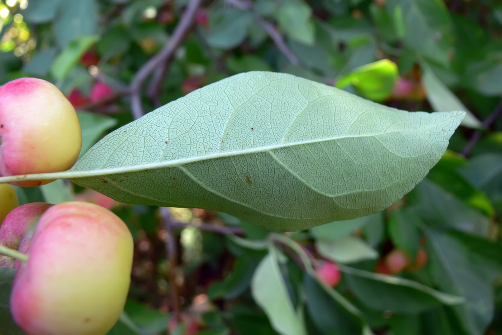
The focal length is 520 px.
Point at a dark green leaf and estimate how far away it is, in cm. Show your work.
Position in the image: (394, 293)
Endpoints: (347, 280), (460, 303)
Span in pixels = √((460 − 347)² + (303 − 280)²) = 115 px
Real span ≈ 4.4 cm
Depth = focal length × real span ÷ span in pixels = 520 × 4.4 ÷ 115 = 19.9 cm
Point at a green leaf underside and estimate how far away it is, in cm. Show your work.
Position in the image: (267, 152)
Endpoints: (0, 180), (446, 145)
Span in pixels = √((446 − 0)² + (180 − 145)²) = 447 px
Real span ≈ 9.7 cm
Depth = focal length × real span ÷ span in pixels = 520 × 9.7 ÷ 447 = 11.3 cm
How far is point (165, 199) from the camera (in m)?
0.112
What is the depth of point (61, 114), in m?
0.109
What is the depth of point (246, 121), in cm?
11.6
